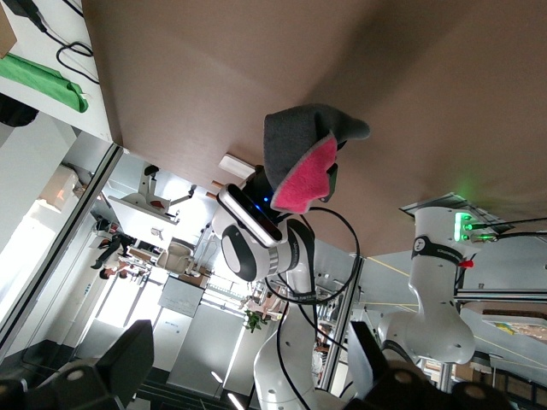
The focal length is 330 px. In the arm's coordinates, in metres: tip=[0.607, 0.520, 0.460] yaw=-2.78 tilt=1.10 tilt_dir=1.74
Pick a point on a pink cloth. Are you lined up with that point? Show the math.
Pink cloth: at (304, 184)
Spot straight below the gripper: above the image
Error right in the image ≈ -0.014 m
Error up in the image ≈ -0.214 m
Image right, in the arm's axes = (cos(yaw), sin(yaw)) = (cos(-2.78), sin(-2.78)) = (-0.935, -0.354)
Image up, in the arm's axes = (-sin(yaw), cos(yaw)) = (0.354, -0.935)
Move = error right * image right + error up * image up = -0.014 * (-0.935, -0.354) + (-0.214) * (0.354, -0.935) = (-0.063, 0.205) m
New position = tip + move = (0.607, 0.520) + (-0.063, 0.205) = (0.544, 0.725) m
Length of the move = sqrt((-0.063)^2 + 0.205^2) = 0.214 m
Lined up (within 0.02 m)? 0.214 >= 0.02, so no
